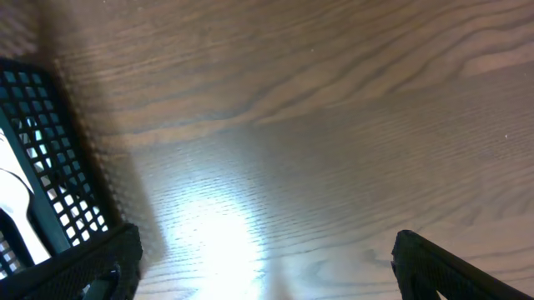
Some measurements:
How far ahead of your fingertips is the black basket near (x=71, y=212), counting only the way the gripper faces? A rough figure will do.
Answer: around 13cm
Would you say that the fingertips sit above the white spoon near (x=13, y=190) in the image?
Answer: no
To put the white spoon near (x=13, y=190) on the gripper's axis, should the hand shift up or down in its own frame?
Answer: down
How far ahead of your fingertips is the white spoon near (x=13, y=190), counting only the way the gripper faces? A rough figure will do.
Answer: around 16cm
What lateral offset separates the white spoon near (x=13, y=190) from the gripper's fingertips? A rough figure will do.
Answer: 26cm to the left
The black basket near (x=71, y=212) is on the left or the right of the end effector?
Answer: left
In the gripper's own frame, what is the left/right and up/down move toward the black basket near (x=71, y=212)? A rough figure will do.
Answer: 18cm to the left, 9cm down
